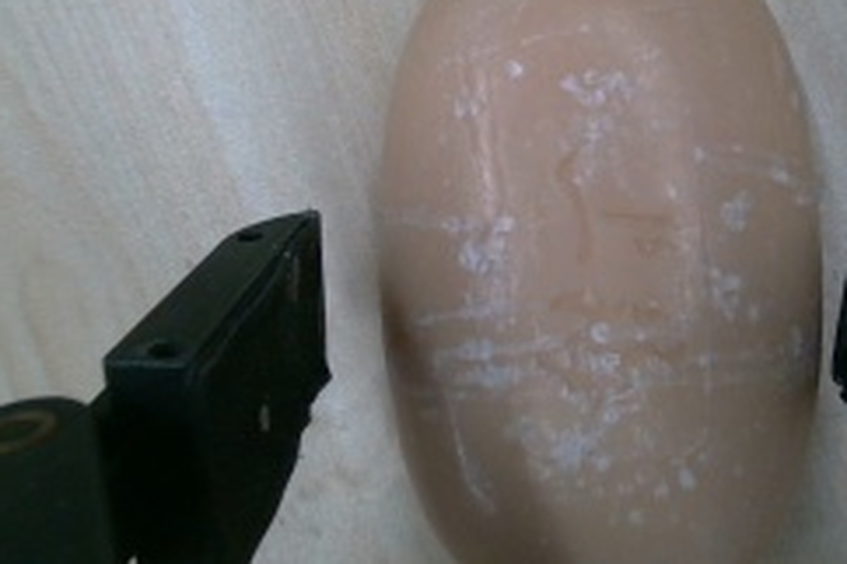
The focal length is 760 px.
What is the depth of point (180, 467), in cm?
6.5
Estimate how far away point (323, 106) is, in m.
0.120
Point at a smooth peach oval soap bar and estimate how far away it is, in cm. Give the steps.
Location: (603, 264)
Opposite edges: (383, 266), (817, 266)
Apparent span = 817 - 383 = 434 px
Real span ~ 5.6 cm
Depth = focal length * real span / apparent span = 760 * 5.6 / 434 = 9.8 cm
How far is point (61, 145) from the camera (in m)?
0.121
